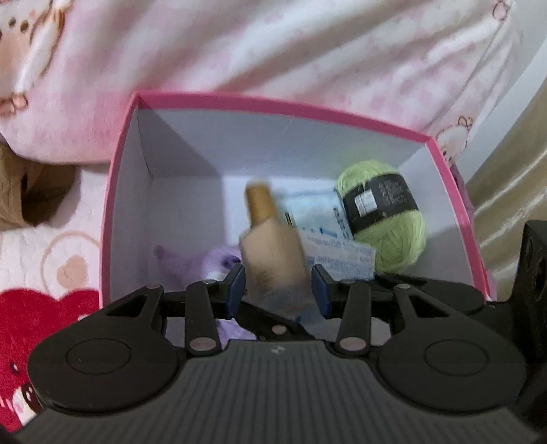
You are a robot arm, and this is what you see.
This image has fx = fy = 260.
Query: To place the green yarn ball at the pink box located at (187,154), would a person move it down or up in the picture?
Result: Up
Query: Relative to the green yarn ball, which way is the purple plush in the photo: right or left?
Result: Left
Query: Keeping the pink box located at (187,154) where it is, which way must the green yarn ball be moved to reach it, right or left?
Result: Left
Query: Tell me whether the green yarn ball is left or right of the gold cap located at (261,205) in the image.
Result: Right
